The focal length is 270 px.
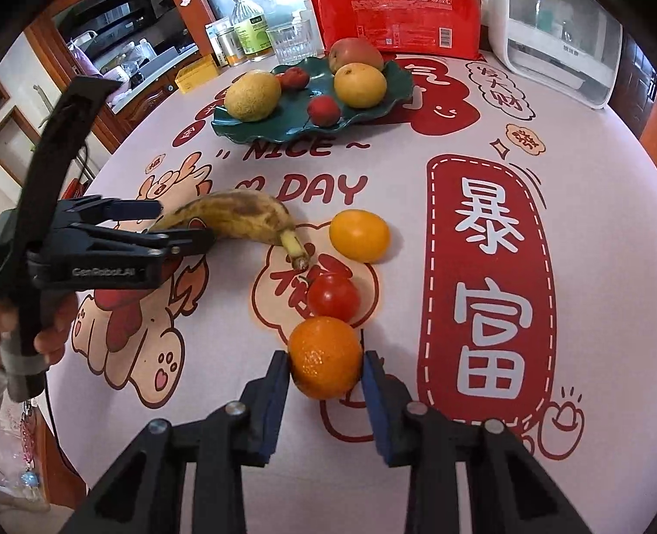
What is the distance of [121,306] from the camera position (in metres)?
0.189

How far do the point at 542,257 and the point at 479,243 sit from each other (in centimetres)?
5.2

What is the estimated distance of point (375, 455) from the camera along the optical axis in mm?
110

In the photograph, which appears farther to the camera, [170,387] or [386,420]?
[170,387]

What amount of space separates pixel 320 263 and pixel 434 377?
0.319ft

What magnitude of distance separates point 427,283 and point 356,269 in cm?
4.4

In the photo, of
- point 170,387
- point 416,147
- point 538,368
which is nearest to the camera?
point 538,368

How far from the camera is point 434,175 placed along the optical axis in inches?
7.43

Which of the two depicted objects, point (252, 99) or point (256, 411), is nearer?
point (256, 411)

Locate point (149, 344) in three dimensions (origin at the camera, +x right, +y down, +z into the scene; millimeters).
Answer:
(-139, 58, 165)

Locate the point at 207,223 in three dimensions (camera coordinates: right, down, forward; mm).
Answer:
(-84, -32, 171)

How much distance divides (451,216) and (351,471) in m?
0.171

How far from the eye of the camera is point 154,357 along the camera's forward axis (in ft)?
0.521

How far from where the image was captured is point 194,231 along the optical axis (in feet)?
0.520

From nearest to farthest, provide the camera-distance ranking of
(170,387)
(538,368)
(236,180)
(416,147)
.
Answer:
(538,368) → (170,387) → (416,147) → (236,180)

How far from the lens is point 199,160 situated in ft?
0.874

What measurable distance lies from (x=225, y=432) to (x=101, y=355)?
219 mm

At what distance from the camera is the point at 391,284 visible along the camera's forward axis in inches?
6.03

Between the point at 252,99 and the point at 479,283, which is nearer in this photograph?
the point at 479,283

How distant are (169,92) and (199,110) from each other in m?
1.305

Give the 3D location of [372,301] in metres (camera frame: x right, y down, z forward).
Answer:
(0.025, 0.020, 0.151)

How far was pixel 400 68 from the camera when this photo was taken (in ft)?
0.825

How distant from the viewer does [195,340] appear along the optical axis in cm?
15.9
